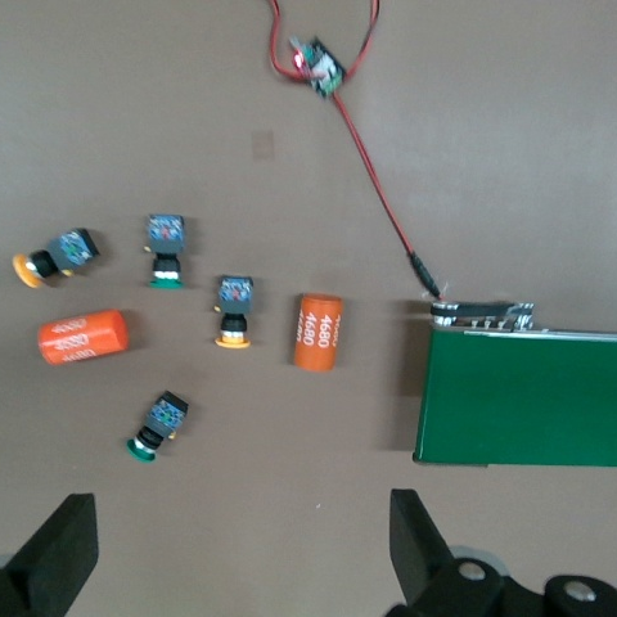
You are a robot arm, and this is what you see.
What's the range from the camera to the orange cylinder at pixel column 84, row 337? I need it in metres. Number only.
0.523
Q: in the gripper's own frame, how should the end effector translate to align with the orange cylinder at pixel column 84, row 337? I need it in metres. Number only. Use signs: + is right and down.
-0.194, -0.006
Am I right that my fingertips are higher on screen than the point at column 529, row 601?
yes
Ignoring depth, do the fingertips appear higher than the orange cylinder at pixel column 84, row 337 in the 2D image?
no
